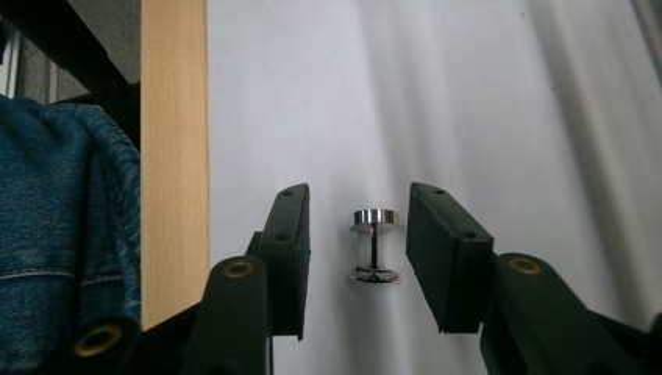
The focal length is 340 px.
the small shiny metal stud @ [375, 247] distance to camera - 5 inches
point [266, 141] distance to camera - 6 inches
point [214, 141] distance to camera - 6 inches
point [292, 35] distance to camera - 6 inches
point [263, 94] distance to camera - 6 inches
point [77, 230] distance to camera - 7 inches
